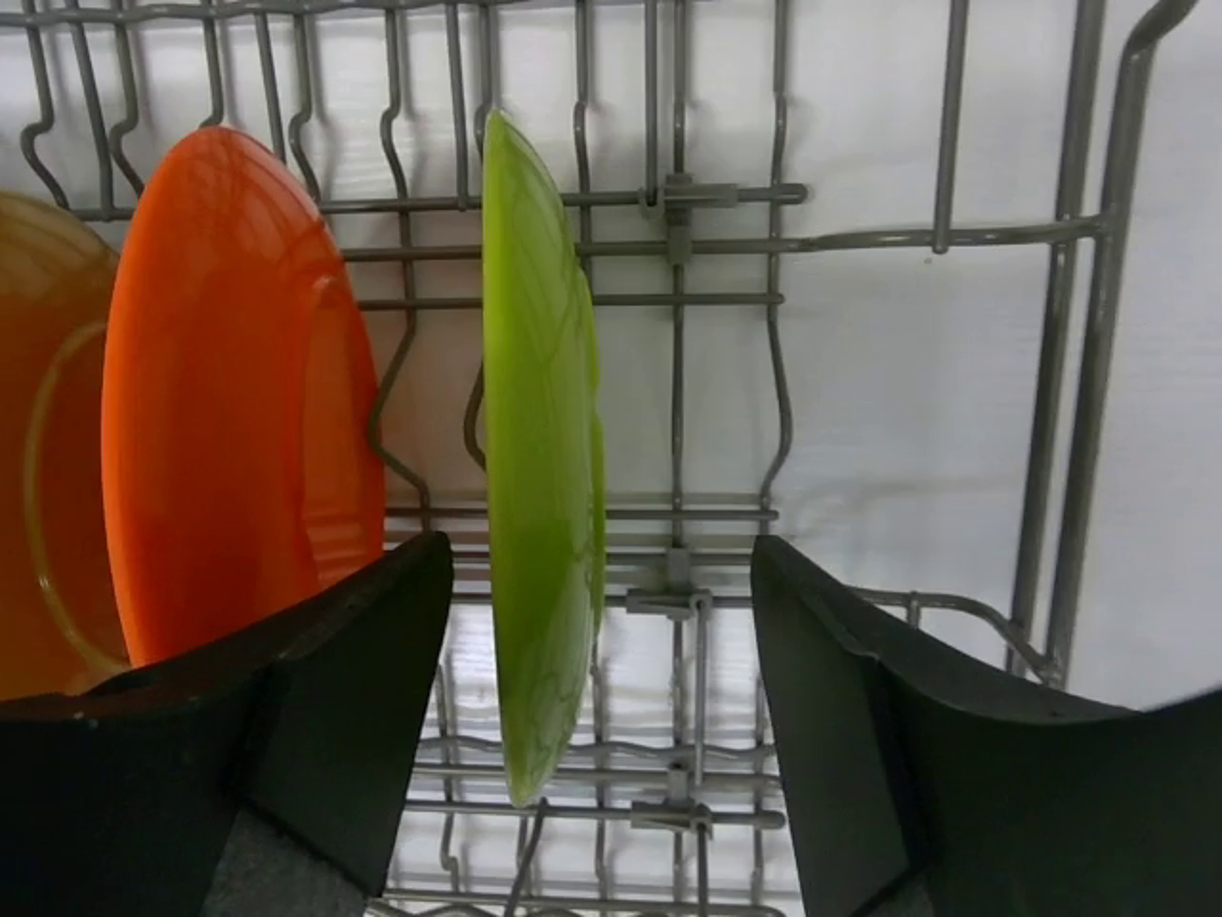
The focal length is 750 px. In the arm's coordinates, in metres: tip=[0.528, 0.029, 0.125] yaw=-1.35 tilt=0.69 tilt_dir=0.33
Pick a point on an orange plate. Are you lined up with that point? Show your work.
Orange plate: at (243, 497)
Where the gripper would land if lowered straight down: (598, 549)
Offset right in the picture ≈ -0.062 m
Offset up in the picture ≈ 0.013 m
Picture right, in the arm's axes = (cos(yaw), sin(yaw)) = (cos(-1.35), sin(-1.35)) = (0.219, -0.976)
Picture up, in the arm's axes = (-sin(yaw), cos(yaw)) = (0.976, 0.219)
Move = offset right × picture right + offset up × picture up = -0.062 × (0.219, -0.976) + 0.013 × (0.976, 0.219) = (-0.001, 0.063) m
New position = tip + move = (0.528, 0.029) + (-0.001, 0.063) = (0.527, 0.092) m
Length of the move = √((-0.001)² + 0.063²) = 0.063 m
Lined up (within 0.02 m)? 0.063 ≥ 0.02, so no
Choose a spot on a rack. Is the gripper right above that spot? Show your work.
Rack: at (680, 784)
Where the gripper would land if lowered straight down: (598, 549)
Offset right in the picture ≈ 0.016 m
Offset up in the picture ≈ -0.124 m
Picture right, in the arm's axes = (cos(yaw), sin(yaw)) = (cos(-1.35), sin(-1.35)) = (0.219, -0.976)
Picture up, in the arm's axes = (-sin(yaw), cos(yaw)) = (0.976, 0.219)
Move = offset right × picture right + offset up × picture up = 0.016 × (0.219, -0.976) + (-0.124) × (0.976, 0.219) = (-0.118, -0.043) m
New position = tip + move = (0.528, 0.029) + (-0.118, -0.043) = (0.410, -0.014) m
Length of the move = √((-0.118)² + (-0.043)²) = 0.126 m
Lined up (within 0.02 m)? 0.126 ≥ 0.02, so no
